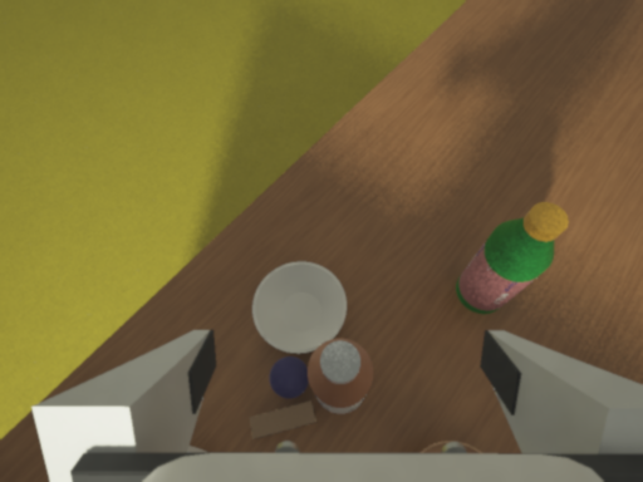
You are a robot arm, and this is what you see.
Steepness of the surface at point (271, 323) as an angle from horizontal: 42 degrees
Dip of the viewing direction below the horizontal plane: 64 degrees
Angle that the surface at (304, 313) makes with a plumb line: 90 degrees
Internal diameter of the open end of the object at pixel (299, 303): 101 millimeters
